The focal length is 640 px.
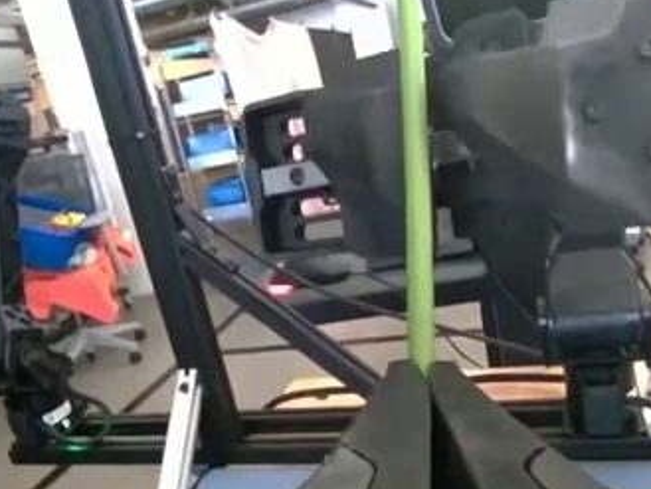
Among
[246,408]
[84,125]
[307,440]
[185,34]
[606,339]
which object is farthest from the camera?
[185,34]

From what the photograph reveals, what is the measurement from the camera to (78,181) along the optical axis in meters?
3.500

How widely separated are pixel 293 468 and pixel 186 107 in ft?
14.610

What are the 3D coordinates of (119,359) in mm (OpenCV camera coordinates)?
(-1107, 624, 3496)

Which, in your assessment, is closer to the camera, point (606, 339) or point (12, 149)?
point (606, 339)

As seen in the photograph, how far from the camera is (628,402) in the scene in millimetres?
498

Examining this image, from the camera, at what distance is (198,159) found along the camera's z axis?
484.6 centimetres

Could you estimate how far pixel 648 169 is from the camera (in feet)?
0.478

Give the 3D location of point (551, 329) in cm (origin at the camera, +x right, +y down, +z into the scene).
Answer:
(17.6, 6.6, 48.4)

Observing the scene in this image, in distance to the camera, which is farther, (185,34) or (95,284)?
(185,34)

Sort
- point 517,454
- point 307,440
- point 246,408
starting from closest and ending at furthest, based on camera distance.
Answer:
point 517,454, point 307,440, point 246,408

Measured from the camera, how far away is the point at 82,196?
11.436 ft

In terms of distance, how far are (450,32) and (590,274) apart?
1.062 ft

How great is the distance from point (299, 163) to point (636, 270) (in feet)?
1.178

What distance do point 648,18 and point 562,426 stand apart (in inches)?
18.34

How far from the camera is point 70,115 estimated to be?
13.051 feet

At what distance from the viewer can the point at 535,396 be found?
1.950 ft

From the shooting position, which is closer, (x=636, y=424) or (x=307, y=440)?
(x=636, y=424)

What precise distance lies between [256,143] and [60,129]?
383.2 centimetres

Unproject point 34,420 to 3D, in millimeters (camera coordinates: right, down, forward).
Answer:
(-321, 196, 715)

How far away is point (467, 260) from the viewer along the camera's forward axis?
2.962 ft

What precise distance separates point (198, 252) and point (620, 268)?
1.145 ft

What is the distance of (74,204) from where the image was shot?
11.434 feet
